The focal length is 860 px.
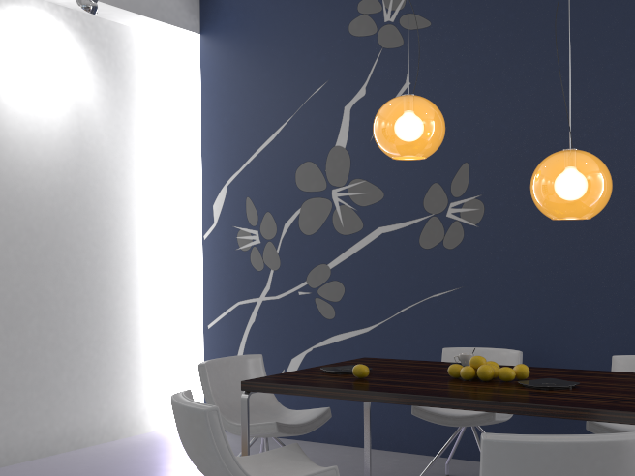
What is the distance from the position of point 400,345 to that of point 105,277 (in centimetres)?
231

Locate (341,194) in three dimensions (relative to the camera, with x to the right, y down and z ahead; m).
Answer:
(0.18, -0.31, 6.29)

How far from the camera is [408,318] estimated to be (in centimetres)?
595

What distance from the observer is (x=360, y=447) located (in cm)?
615

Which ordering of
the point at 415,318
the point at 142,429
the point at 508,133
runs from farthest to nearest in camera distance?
1. the point at 142,429
2. the point at 415,318
3. the point at 508,133

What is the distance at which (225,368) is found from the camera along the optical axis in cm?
491

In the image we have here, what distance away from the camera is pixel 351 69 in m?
6.26

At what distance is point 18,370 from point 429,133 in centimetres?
346

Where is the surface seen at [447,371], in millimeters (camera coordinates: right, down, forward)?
(664, 679, 4323)

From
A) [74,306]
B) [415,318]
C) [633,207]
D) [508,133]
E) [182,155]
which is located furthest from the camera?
[182,155]

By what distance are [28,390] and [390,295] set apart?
2.57 meters

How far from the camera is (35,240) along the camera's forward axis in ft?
20.0

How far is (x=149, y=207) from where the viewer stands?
23.0ft

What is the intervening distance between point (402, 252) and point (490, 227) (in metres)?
0.69

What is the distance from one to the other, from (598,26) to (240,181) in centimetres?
296

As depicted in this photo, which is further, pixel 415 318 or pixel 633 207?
pixel 415 318

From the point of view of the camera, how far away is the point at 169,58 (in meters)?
7.23

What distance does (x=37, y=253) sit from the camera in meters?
6.12

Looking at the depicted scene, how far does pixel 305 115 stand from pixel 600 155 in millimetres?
2273

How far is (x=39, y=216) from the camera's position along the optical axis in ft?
20.1

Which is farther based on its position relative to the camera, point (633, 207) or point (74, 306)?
point (74, 306)

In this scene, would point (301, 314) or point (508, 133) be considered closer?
point (508, 133)

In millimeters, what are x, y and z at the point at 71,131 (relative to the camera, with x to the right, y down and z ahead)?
(-1773, -770, 6390)
